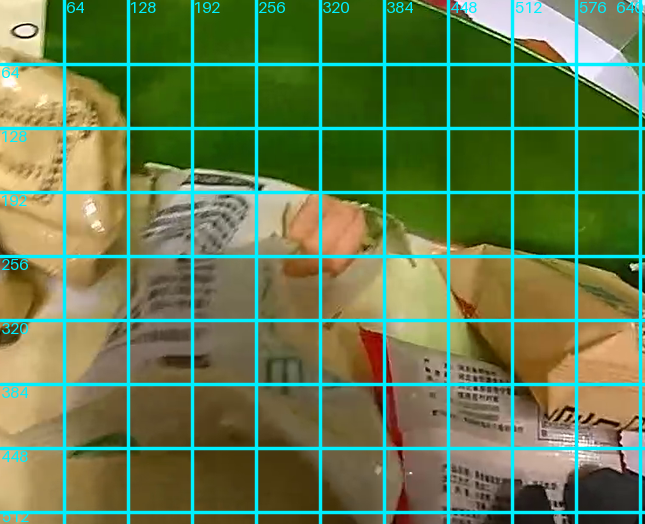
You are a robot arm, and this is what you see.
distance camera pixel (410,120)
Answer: 131 mm
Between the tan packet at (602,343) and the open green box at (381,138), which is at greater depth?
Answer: the open green box
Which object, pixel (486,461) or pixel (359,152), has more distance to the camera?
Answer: pixel (359,152)
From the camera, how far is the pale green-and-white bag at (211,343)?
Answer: 86 mm
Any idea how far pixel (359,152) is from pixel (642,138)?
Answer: 79 mm
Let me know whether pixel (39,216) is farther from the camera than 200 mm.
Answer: nope
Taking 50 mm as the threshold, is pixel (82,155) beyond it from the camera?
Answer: yep
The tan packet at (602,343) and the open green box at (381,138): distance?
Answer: 76 mm
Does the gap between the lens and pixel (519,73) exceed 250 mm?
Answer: nope
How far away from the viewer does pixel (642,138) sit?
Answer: 125 mm
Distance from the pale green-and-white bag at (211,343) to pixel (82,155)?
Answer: 47 mm
